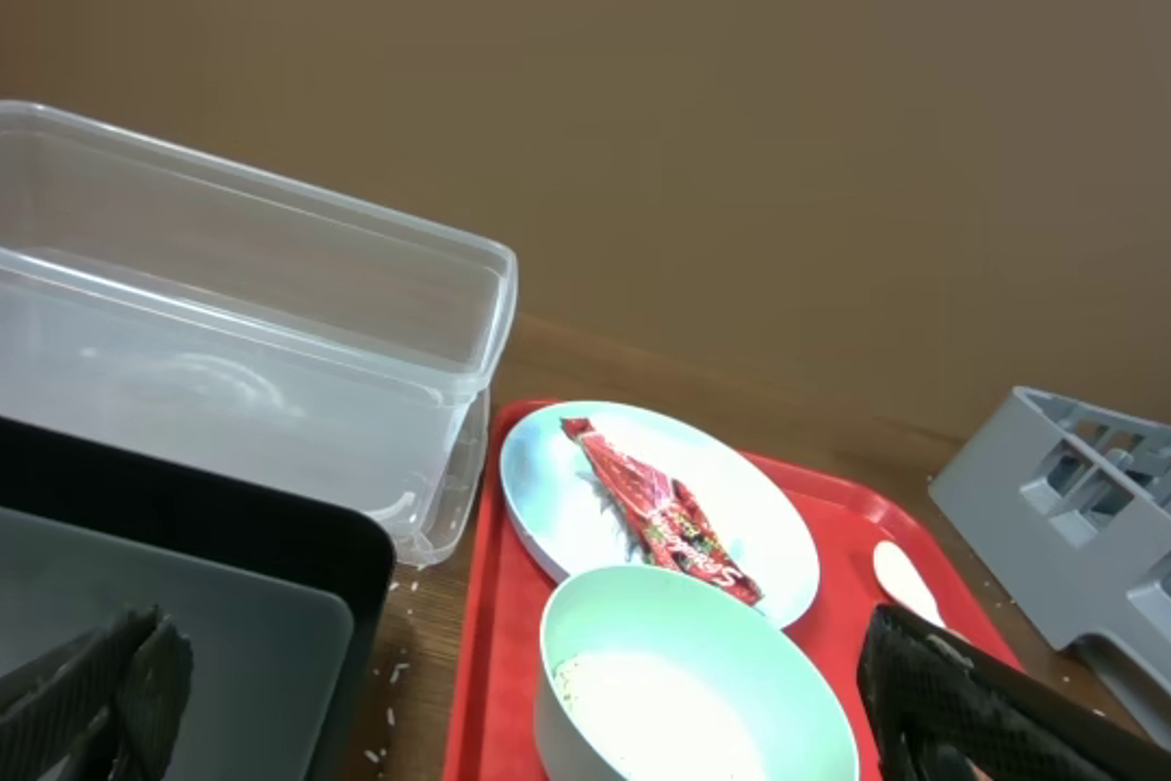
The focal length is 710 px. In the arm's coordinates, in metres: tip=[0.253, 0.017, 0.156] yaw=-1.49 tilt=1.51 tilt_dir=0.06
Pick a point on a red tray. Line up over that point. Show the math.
Red tray: pixel (853, 519)
Going straight down, the gripper lands: below the picture
Error right in the picture ≈ 0.283 m
Error up in the picture ≈ 0.308 m
Picture right, in the arm's axes = (cos(yaw), sin(yaw)) = (cos(-1.49), sin(-1.49)) = (0.081, -0.997)
Picture up, in the arm's axes = (-sin(yaw), cos(yaw)) = (0.997, 0.081)
Move = error right × picture right + error up × picture up = 0.283 × (0.081, -0.997) + 0.308 × (0.997, 0.081) = (0.330, -0.257) m
New position = tip + move = (0.253, 0.017) + (0.330, -0.257) = (0.583, -0.240) m
Length of the move = √(0.330² + (-0.257)²) = 0.418 m
Already lined up (within 0.02 m)? 0.418 ≥ 0.02, so no
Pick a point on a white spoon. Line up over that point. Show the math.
White spoon: pixel (896, 571)
Going straight down, the gripper lands: below the picture
Error right in the picture ≈ 0.282 m
Error up in the picture ≈ 0.250 m
Picture right, in the arm's axes = (cos(yaw), sin(yaw)) = (cos(-1.49), sin(-1.49)) = (0.081, -0.997)
Picture up, in the arm's axes = (-sin(yaw), cos(yaw)) = (0.997, 0.081)
Move = error right × picture right + error up × picture up = 0.282 × (0.081, -0.997) + 0.250 × (0.997, 0.081) = (0.272, -0.261) m
New position = tip + move = (0.253, 0.017) + (0.272, -0.261) = (0.525, -0.244) m
Length of the move = √(0.272² + (-0.261)²) = 0.377 m
Already lined up (within 0.02 m)? 0.377 ≥ 0.02, so no
